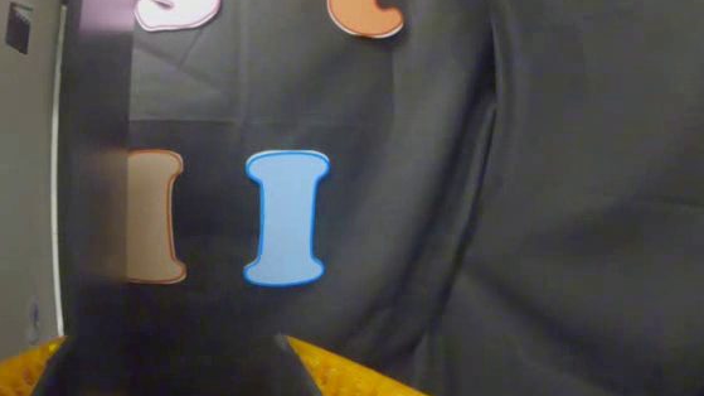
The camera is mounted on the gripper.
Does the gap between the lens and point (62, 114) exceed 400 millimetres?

No.

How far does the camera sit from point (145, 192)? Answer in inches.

28.0 inches.

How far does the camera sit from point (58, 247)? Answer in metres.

0.290 metres.

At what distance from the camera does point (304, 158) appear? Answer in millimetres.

788 millimetres.

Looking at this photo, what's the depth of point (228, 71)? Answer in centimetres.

73.3 centimetres.

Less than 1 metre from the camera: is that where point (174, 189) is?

Yes.

